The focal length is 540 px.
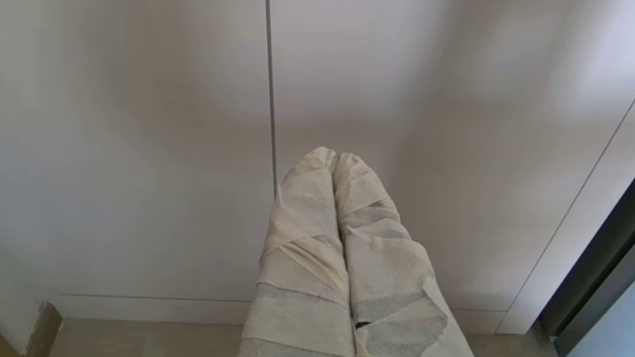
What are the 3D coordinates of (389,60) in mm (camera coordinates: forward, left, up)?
(665, -85, 142)

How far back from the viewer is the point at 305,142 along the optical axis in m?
0.750

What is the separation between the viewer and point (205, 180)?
32.07 inches

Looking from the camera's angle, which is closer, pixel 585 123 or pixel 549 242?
pixel 585 123

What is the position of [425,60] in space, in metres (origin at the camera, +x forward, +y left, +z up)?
(0.666, -0.128, 0.142)

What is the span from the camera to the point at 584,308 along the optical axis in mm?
1026

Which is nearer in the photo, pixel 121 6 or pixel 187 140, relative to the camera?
pixel 121 6

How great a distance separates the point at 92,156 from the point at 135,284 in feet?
1.199

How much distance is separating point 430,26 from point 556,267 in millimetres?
580

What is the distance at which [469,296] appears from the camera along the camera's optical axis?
107.4cm

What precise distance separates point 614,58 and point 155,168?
0.618 m

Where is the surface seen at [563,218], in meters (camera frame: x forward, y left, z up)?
(0.893, -0.392, -0.063)

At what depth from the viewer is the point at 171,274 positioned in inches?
39.83

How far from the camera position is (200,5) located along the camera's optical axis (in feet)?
1.972

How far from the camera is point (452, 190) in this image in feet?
2.758

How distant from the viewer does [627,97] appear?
2.344 feet

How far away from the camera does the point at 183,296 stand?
1078 millimetres

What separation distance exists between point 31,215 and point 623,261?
97.3 cm

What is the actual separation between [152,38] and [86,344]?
76.9cm

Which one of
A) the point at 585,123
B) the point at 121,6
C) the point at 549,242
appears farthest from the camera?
the point at 549,242

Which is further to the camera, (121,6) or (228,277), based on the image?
(228,277)

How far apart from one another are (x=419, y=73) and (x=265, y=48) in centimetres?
19.1

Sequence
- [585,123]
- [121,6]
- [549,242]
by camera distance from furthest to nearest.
[549,242]
[585,123]
[121,6]
